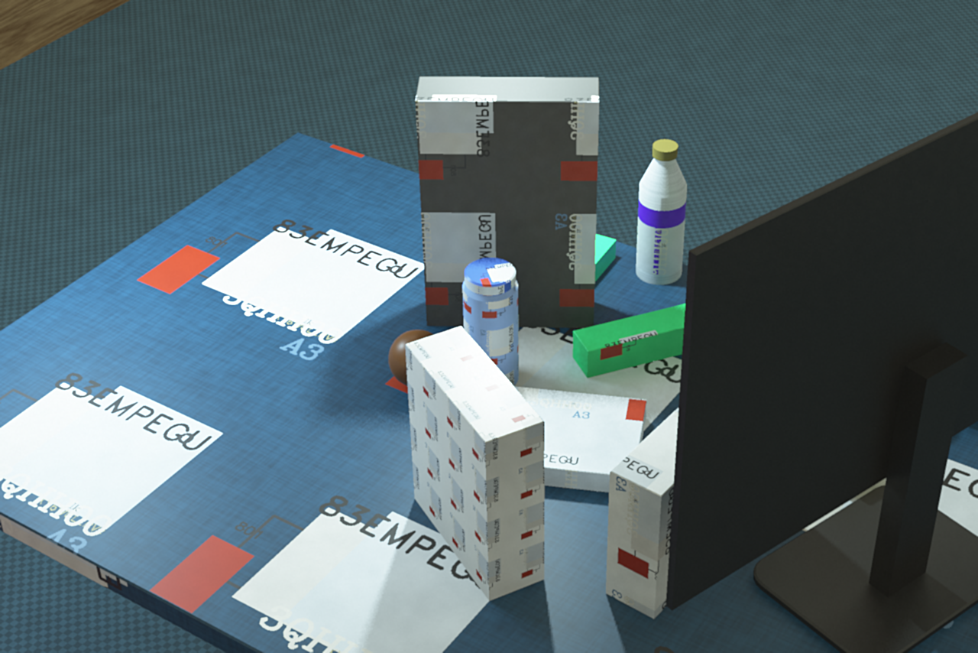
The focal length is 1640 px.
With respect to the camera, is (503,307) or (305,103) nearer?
(503,307)

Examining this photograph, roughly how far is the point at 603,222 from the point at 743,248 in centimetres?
227.1

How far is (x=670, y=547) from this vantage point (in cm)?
136.2

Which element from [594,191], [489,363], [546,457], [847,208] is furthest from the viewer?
[594,191]

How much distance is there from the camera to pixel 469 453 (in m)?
1.54

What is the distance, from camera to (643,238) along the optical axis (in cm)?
201.2

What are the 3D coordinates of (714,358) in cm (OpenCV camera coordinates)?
(17.4, 2.5, 125.9)

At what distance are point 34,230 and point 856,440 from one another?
2.43m

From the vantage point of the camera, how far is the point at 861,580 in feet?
5.29

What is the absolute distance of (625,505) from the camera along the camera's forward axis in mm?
1531

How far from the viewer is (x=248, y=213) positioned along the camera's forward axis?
7.189 feet

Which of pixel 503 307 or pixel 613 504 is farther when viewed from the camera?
pixel 503 307

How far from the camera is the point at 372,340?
1.96 meters

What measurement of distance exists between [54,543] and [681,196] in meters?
0.83

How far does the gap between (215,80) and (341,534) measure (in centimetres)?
252.8

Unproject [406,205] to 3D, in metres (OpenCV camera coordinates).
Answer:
(-0.111, -0.163, 2.201)

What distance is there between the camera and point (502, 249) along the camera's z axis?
6.261 ft
